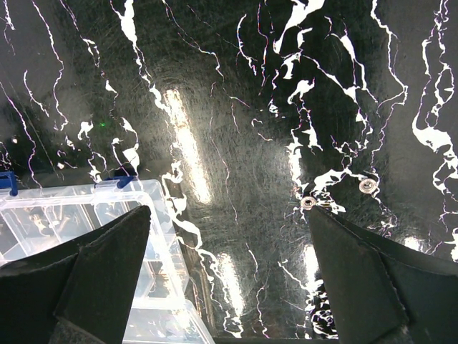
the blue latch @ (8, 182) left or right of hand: left
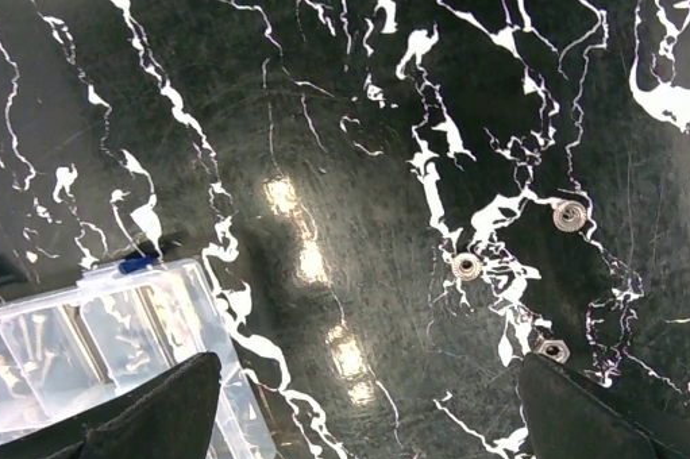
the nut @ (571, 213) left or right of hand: right
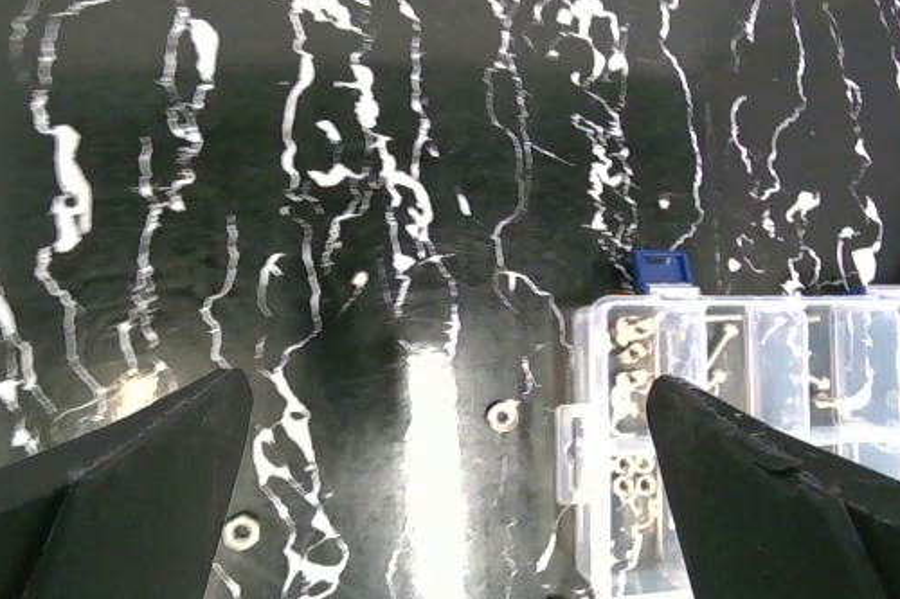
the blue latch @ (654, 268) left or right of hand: right
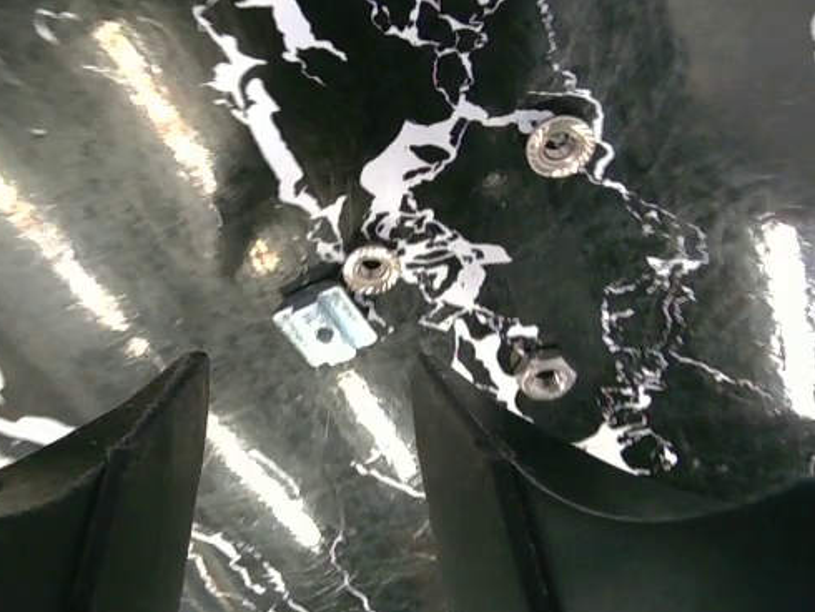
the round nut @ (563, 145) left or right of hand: right
